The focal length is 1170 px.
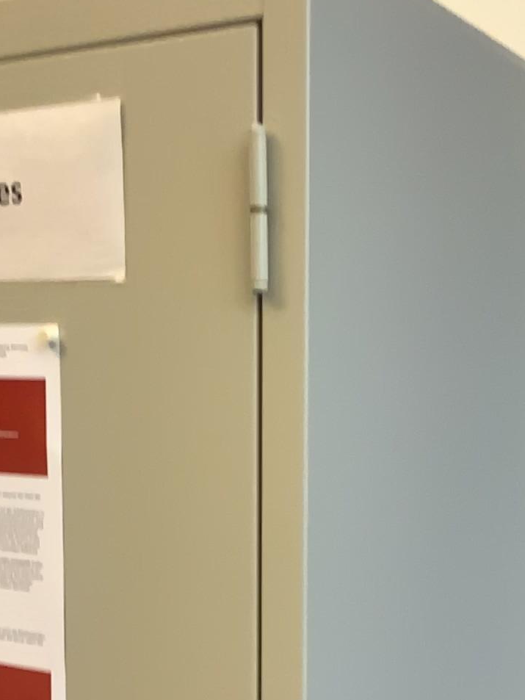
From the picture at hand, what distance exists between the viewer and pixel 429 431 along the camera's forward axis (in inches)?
31.8

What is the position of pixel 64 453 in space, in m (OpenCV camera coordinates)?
(-0.13, 0.07, 0.75)

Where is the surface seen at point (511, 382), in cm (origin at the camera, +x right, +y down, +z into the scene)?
(20, 3, 96)

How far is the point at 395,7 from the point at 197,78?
155 millimetres

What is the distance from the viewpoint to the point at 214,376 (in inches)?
27.0

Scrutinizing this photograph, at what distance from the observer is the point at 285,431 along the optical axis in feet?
2.16

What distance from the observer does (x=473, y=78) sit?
872 mm

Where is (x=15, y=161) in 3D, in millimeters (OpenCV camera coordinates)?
(-157, -119, 761)

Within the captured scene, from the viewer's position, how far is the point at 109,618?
0.73 meters

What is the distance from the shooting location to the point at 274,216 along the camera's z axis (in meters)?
0.66

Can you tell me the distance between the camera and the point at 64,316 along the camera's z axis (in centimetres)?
74

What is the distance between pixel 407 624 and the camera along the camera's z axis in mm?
782

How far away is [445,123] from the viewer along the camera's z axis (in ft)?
2.71
